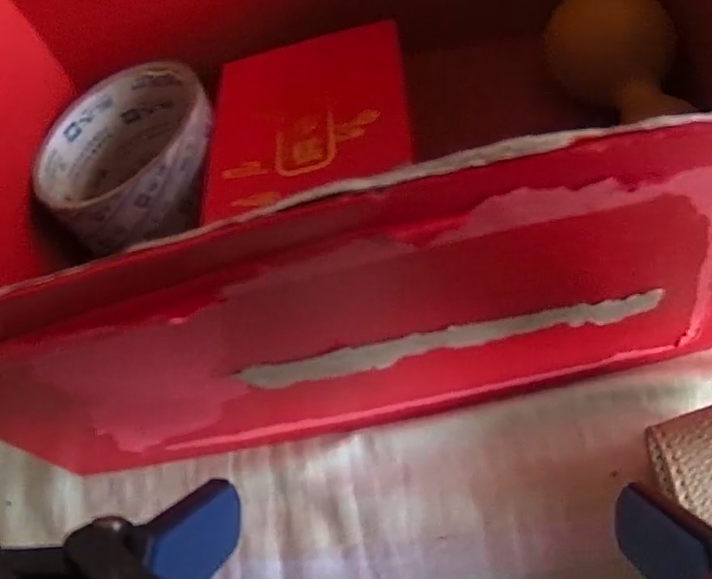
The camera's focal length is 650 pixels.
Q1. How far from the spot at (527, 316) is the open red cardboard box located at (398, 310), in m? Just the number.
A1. 0.036

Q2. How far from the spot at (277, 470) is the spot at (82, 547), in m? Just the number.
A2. 0.142

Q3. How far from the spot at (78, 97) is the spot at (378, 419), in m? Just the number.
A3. 0.221

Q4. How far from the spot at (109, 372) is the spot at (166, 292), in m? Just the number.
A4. 0.047

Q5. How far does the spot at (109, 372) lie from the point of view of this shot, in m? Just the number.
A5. 0.163

